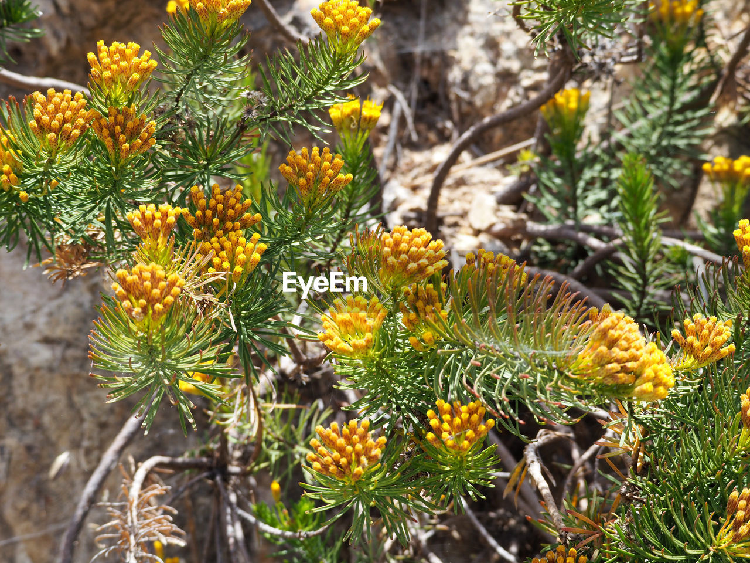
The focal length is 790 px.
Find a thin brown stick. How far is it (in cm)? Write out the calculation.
Position in the image: (479, 131)
Opposite edges: (425, 214), (568, 64)
Size in the image = sqrt((568 - 425)^2 + (214 - 64)^2) = 207 px
Physical size ≈ 11.0 cm
Distance = focal length * physical size / size in the image = 790 * 11.0 / 207 = 42.0 cm
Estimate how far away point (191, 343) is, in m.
0.22
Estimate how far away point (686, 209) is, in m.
0.49
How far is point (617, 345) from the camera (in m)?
0.21
